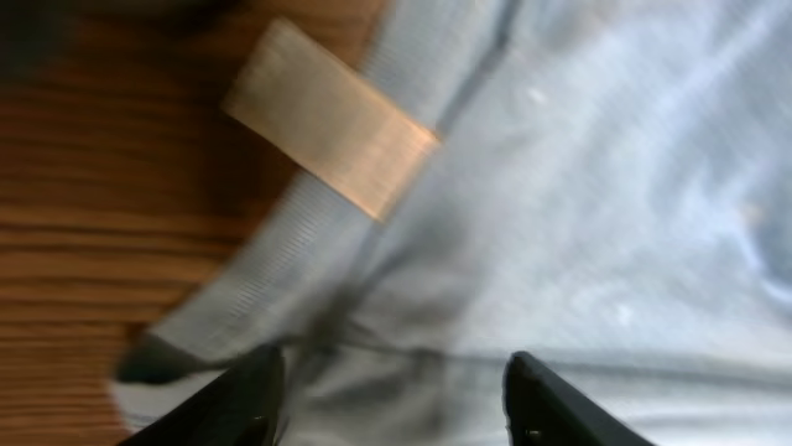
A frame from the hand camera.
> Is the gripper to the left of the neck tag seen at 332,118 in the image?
no
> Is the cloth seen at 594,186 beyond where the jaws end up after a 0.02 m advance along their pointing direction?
yes
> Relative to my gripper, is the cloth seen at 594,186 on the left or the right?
right
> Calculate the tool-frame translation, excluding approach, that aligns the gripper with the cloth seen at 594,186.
6.2 cm right / 2.8 cm up
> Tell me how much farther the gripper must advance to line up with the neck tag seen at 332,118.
roughly 3.5 cm
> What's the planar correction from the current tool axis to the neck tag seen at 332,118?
1.6 cm left / 5.1 cm up
